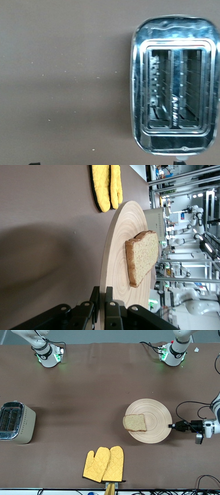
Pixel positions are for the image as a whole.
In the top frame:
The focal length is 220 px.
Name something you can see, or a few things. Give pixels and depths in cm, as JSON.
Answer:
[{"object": "toaster", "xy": [175, 87], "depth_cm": 37.9}]

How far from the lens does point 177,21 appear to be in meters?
0.366

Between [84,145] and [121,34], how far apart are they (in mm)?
310

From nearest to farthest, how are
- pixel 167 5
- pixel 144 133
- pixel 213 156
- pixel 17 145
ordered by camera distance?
pixel 144 133 → pixel 167 5 → pixel 213 156 → pixel 17 145

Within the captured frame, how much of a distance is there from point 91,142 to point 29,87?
222mm

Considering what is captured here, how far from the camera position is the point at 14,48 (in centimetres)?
59.0

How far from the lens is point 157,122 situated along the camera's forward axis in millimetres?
403

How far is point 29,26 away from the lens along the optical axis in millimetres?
578

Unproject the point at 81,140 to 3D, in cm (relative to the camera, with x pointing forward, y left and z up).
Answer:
(60.4, 7.4, -15.5)

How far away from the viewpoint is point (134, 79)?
1.271ft

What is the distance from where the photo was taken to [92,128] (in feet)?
1.956

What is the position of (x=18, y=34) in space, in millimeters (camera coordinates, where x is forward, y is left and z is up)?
(584, 233, 122)

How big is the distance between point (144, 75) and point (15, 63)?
373 millimetres

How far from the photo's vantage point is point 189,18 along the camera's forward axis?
0.366m

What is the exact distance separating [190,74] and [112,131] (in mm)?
270

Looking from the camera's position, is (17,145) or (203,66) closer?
(203,66)

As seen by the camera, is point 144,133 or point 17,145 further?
point 17,145

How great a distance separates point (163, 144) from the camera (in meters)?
0.394
